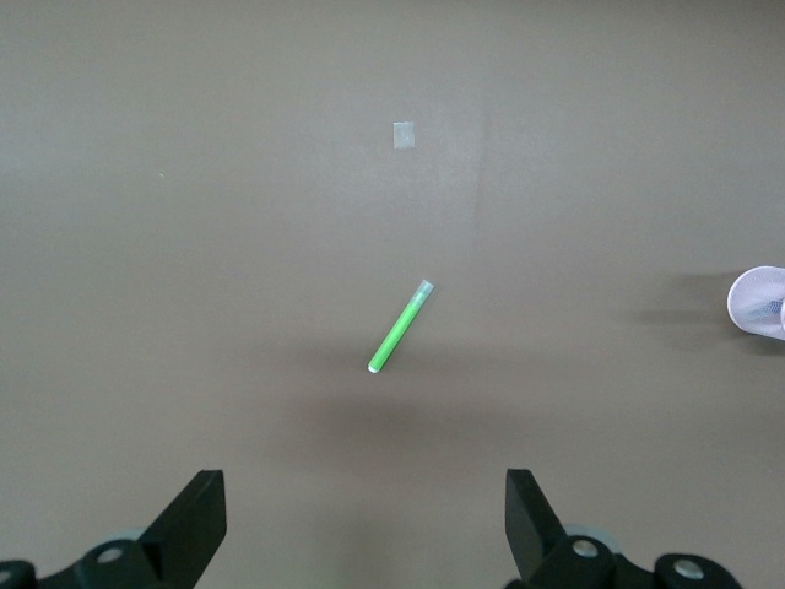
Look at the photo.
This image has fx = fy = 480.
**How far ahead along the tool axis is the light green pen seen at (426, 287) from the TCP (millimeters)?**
Approximately 417 millimeters.

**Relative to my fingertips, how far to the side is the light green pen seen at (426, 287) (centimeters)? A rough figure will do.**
5 centimeters to the right.

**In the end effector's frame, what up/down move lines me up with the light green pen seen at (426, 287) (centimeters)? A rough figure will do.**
4 centimeters up.

